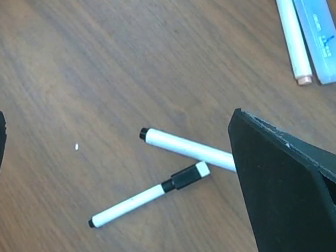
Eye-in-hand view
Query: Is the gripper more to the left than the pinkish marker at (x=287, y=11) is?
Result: yes
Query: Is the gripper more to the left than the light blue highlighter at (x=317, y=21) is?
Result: yes
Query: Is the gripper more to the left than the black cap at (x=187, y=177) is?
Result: yes
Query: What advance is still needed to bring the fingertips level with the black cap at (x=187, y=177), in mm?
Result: 56 millimeters
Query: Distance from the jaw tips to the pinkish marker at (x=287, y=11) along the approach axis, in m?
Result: 0.168 meters
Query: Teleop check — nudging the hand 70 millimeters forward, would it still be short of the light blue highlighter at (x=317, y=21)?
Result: yes
